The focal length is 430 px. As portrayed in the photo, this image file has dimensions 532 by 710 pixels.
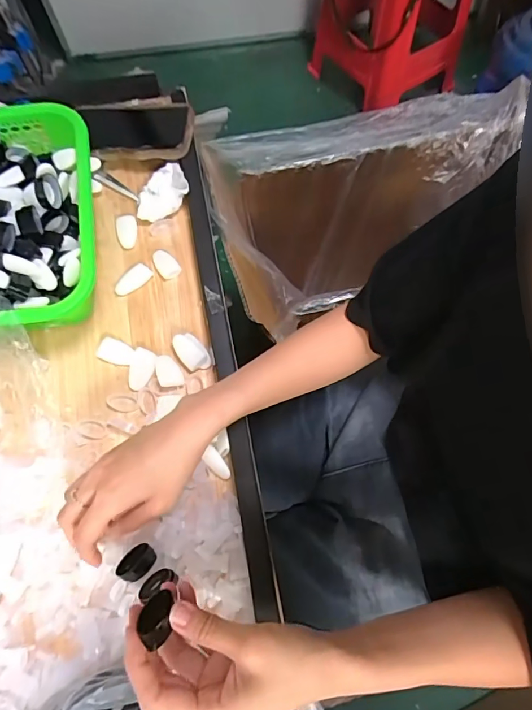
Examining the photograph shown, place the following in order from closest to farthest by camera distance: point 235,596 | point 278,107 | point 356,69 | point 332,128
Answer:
point 235,596
point 332,128
point 356,69
point 278,107

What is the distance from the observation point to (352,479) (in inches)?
18.92

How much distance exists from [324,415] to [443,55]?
1526mm

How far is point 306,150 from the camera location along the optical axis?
736 mm

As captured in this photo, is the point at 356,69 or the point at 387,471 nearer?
the point at 387,471

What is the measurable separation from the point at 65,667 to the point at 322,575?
0.26 meters

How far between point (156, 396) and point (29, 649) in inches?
9.69

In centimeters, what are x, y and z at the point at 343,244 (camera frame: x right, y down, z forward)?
(15.6, -21.4, 85.9)

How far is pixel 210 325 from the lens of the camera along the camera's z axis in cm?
48.8

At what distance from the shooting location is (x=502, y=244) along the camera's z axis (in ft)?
1.15

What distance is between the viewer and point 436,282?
0.38 meters

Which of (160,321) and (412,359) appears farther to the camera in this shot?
(160,321)

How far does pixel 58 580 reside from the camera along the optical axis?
0.40 meters

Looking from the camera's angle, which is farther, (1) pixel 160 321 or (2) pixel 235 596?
(1) pixel 160 321

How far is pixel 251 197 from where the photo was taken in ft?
2.39

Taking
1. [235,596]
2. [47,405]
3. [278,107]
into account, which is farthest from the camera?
[278,107]

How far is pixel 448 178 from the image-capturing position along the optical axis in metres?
0.75

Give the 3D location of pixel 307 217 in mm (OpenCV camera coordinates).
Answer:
(79, -243, 789)

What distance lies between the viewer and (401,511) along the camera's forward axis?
406 millimetres

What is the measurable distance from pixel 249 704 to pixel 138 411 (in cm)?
29.2

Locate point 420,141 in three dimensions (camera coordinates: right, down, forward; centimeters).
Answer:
(25.3, -34.2, 70.6)

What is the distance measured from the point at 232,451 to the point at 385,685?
22.6 centimetres

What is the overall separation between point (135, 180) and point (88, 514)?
46.9 cm
